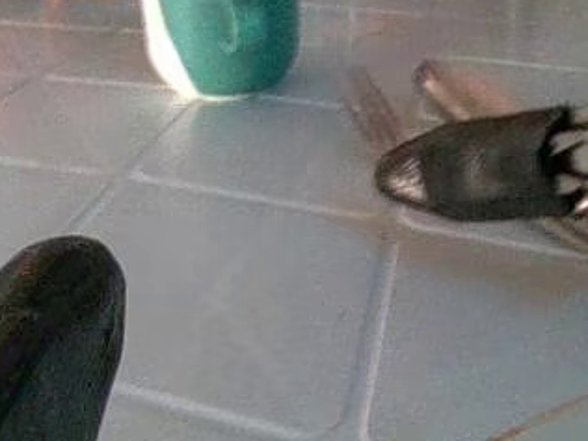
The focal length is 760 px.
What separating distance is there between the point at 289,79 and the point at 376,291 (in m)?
0.203

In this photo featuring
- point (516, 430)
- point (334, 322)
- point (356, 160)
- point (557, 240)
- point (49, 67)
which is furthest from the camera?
point (49, 67)

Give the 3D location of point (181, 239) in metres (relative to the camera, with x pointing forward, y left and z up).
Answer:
(0.245, 0.036, -0.006)

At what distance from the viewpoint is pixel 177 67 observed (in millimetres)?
363

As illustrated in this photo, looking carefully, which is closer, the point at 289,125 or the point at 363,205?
the point at 363,205

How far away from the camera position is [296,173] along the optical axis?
288 millimetres

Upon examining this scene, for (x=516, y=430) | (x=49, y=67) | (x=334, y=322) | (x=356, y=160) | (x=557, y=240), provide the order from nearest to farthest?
1. (x=516, y=430)
2. (x=334, y=322)
3. (x=557, y=240)
4. (x=356, y=160)
5. (x=49, y=67)

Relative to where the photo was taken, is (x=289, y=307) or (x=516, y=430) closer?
(x=516, y=430)

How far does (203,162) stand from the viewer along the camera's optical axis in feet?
0.990

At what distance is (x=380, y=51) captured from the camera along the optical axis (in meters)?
0.441

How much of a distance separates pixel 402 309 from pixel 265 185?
0.303 feet

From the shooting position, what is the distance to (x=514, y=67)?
0.412m

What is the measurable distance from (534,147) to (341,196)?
3.69 inches

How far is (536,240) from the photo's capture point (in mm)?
238

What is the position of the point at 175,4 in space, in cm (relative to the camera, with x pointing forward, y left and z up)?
(34.5, 5.3, 9.7)

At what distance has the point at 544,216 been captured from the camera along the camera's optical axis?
0.196m

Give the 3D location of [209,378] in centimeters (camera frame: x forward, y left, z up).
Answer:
(18.2, 2.0, -3.8)

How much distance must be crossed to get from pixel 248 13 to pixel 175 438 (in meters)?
0.227

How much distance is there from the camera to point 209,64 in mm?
355

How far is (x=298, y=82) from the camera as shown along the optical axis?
390mm

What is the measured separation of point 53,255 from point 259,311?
12.0 cm

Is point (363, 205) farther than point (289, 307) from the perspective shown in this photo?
Yes

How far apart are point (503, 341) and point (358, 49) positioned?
285 mm
